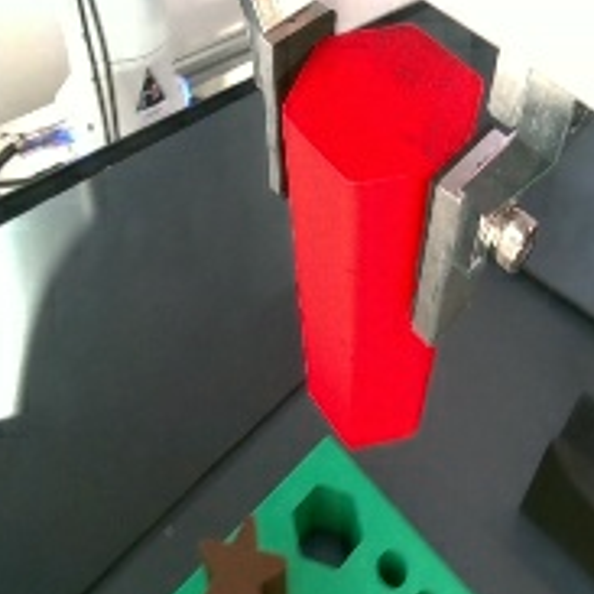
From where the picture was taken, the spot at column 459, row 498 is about 43.5 centimetres away.
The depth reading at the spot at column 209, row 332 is 45.4 centimetres.
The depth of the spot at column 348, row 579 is 34.3 centimetres.
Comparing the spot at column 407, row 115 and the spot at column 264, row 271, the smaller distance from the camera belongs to the spot at column 407, row 115.
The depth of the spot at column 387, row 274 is 12.9 centimetres.
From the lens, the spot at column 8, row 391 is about 36.9 centimetres away.
